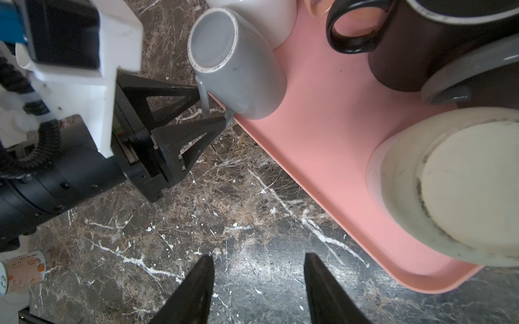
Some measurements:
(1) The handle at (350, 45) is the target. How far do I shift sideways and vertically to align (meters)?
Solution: 0.093 right, 0.102 up
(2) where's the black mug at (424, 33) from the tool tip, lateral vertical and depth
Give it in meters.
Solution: 0.106 right, 0.103 up, 0.073 forward
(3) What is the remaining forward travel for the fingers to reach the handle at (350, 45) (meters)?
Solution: 0.145
